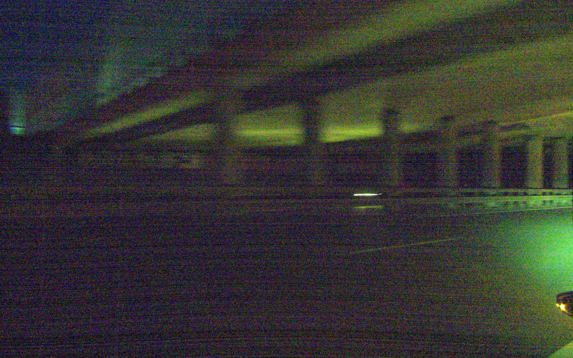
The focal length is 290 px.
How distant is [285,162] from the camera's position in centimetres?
4049

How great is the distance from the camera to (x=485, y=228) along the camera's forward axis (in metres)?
9.70

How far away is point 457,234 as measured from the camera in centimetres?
849

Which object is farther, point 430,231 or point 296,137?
point 296,137

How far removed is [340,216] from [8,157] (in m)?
28.5

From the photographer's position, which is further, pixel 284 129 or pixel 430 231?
pixel 284 129

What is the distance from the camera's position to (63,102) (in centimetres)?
2723

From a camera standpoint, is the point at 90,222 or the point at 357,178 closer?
the point at 90,222

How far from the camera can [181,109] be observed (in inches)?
555

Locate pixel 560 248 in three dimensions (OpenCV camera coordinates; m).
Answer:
(6.53, 1.55, 7.07)

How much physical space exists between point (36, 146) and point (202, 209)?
31768 millimetres

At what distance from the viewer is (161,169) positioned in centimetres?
3102

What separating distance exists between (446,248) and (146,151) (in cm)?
3342

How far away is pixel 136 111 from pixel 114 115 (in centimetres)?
307

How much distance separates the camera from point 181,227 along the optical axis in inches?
323

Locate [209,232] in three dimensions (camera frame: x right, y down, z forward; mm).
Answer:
(-2116, 1323, 7845)

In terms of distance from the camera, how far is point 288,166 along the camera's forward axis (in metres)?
40.8

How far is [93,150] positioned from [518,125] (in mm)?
38823

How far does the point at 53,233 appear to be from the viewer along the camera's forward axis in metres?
7.13

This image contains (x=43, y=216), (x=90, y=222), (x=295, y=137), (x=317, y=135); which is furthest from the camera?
(x=295, y=137)

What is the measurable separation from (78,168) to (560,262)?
3330 centimetres

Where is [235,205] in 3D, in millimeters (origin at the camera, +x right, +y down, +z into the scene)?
(-1653, 748, 9187)

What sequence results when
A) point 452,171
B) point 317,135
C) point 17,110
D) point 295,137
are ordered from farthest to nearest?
point 17,110 → point 295,137 → point 452,171 → point 317,135
